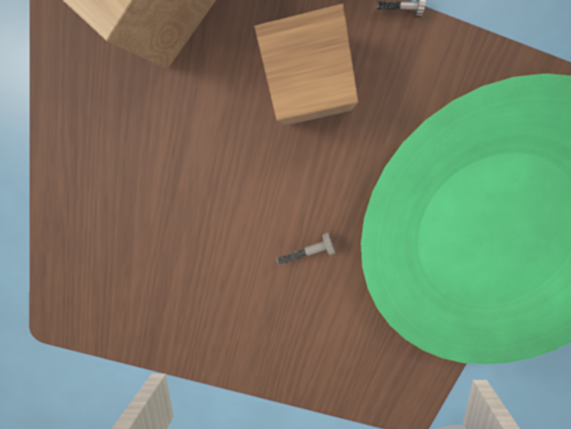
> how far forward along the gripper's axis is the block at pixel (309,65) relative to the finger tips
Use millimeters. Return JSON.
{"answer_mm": 81}
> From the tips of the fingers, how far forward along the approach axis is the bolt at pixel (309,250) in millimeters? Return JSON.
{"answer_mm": 110}
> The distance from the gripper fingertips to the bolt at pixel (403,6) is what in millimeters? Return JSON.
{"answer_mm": 190}
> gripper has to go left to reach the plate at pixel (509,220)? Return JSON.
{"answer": false}
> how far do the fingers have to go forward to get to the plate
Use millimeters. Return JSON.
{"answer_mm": 116}
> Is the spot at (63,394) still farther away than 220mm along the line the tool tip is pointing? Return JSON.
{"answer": false}
